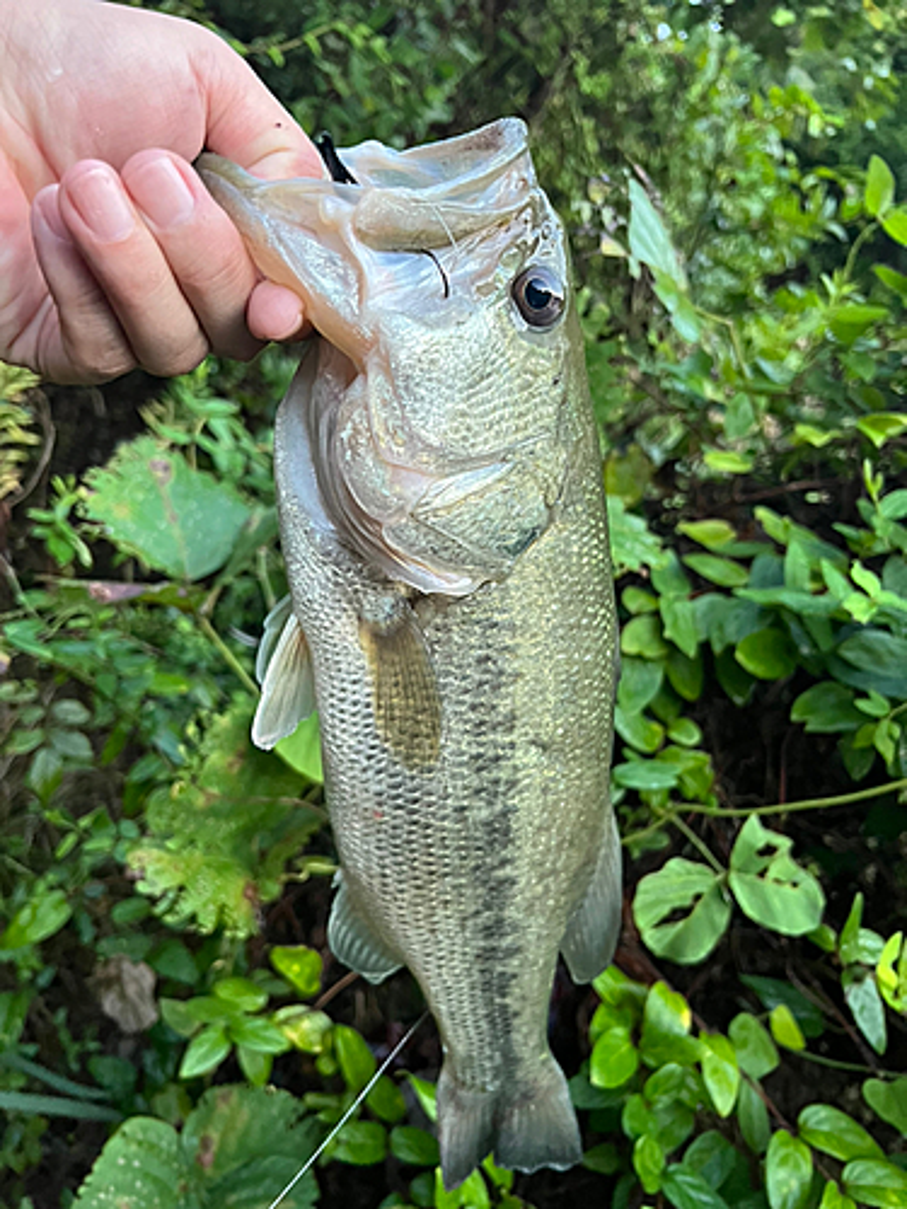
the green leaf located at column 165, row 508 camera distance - 40.0 cm
